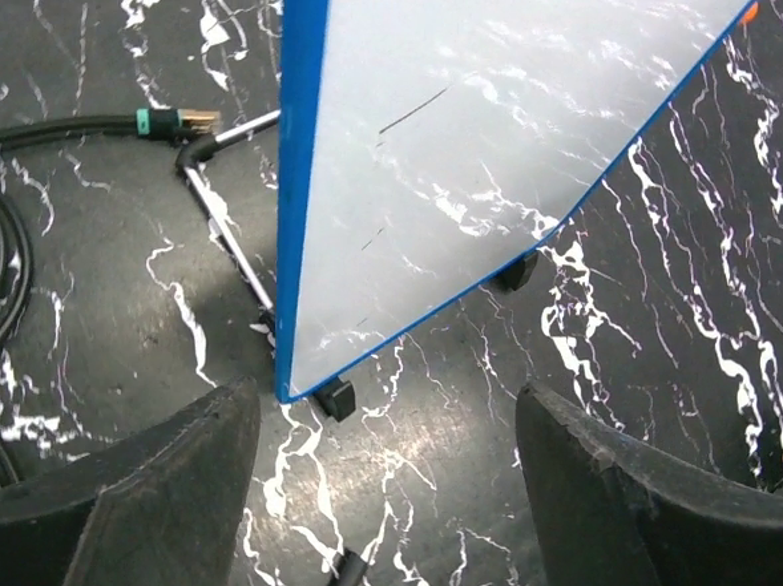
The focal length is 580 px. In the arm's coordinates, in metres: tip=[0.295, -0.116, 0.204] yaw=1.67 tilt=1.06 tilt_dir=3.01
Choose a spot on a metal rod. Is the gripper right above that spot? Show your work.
Metal rod: pixel (194, 178)
Where the gripper would land: (256, 391)
Gap right in the image ≈ -0.040 m
Gap up in the image ≈ 0.114 m
Image right, in the arm's axes = (cos(yaw), sin(yaw)) = (cos(1.67), sin(1.67)) = (-0.099, 0.995)
Image up, in the arm's axes = (-sin(yaw), cos(yaw)) = (-0.995, -0.099)
Move = gap right × image right + gap up × image up = -0.040 × (-0.099, 0.995) + 0.114 × (-0.995, -0.099) = (-0.109, -0.051) m
Goal = tip + move = (0.295, -0.116) + (-0.109, -0.051) = (0.186, -0.167) m
Length of the move = √((-0.109)² + (-0.051)²) = 0.120 m
Lined up (within 0.02 m)? 0.120 ≥ 0.02, so no
